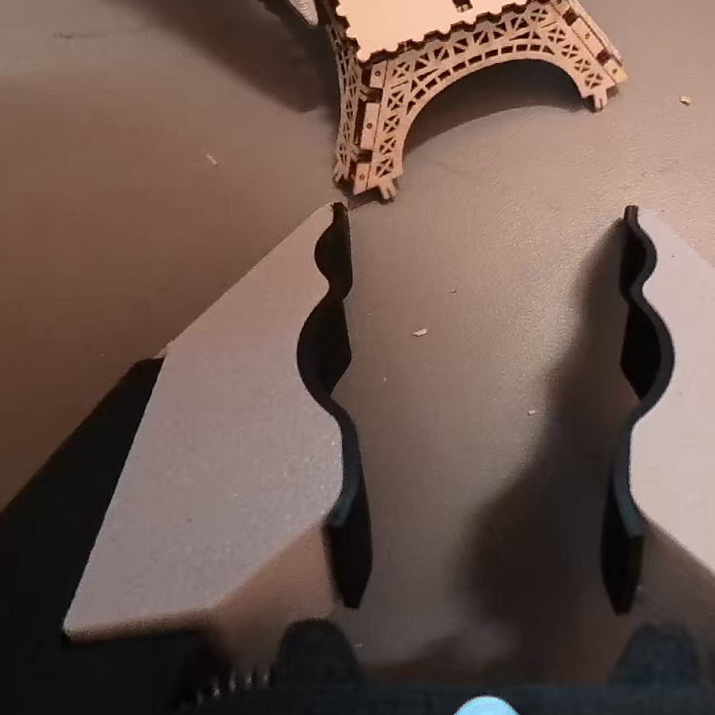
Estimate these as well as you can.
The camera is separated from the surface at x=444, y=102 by 155 mm.
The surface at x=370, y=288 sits 152 mm from the camera.
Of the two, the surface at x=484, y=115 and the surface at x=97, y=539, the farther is the surface at x=484, y=115.
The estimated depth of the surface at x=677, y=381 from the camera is 82 mm.
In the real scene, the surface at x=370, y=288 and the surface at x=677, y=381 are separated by 81 mm, point to point.
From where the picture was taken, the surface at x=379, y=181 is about 146 mm away.
